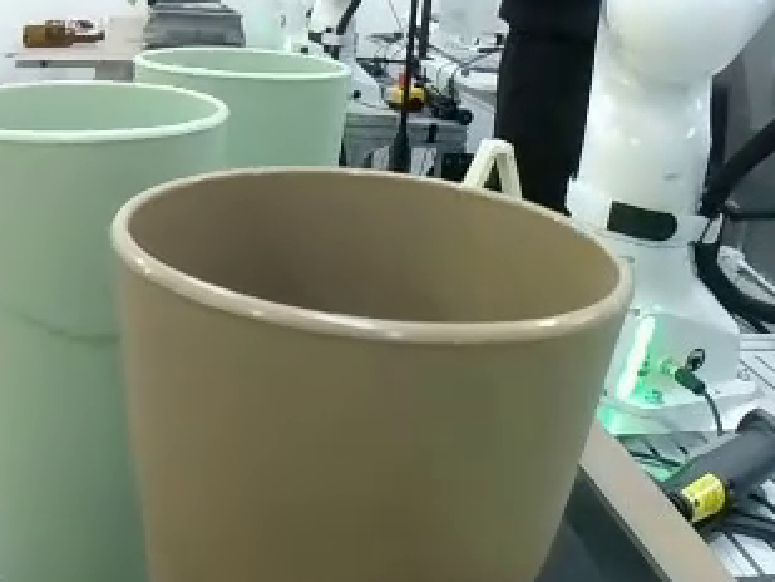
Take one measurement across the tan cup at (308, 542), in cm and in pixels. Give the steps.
True span ≈ 7.0 cm
Endpoints: (148, 556), (558, 521)
Span in the image = √((558 − 148)² + (556 − 521)²) = 411 px
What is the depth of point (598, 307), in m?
0.13
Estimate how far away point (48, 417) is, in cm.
23.6
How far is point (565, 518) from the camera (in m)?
0.35
